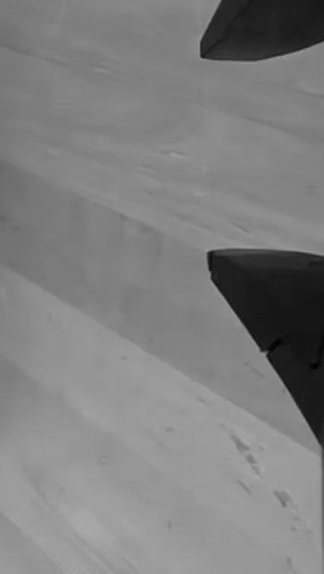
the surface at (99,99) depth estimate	0.172 m.
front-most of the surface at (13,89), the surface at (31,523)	The surface at (13,89).
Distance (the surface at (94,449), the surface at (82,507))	0.034 m.
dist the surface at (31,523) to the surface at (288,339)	0.246 m.
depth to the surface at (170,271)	0.180 m.
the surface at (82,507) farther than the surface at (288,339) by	0.175 m.
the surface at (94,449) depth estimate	0.230 m.
